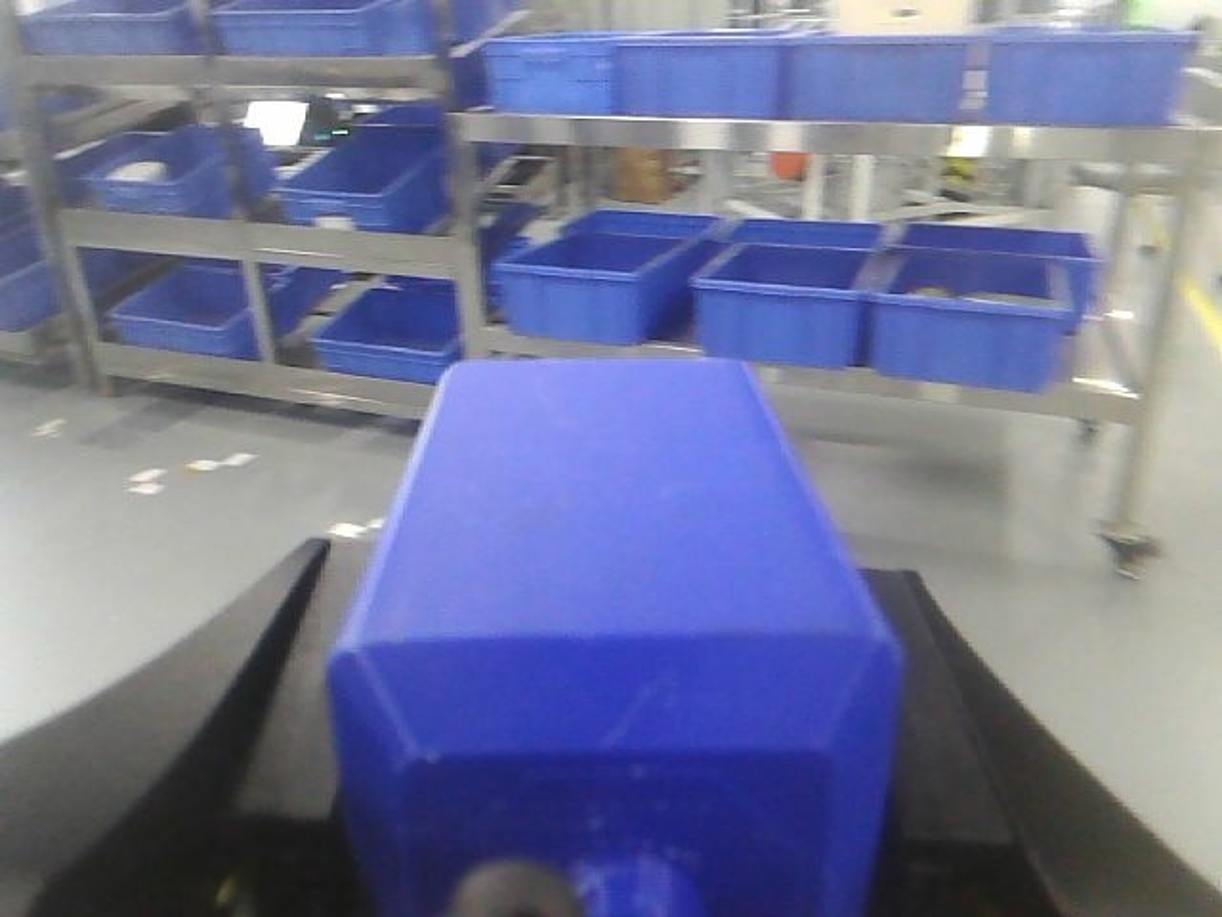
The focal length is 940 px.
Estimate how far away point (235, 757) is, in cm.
7.9
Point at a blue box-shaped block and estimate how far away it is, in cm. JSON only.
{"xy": [617, 648], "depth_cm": 7.3}
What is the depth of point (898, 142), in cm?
174.5
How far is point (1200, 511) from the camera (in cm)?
210.2
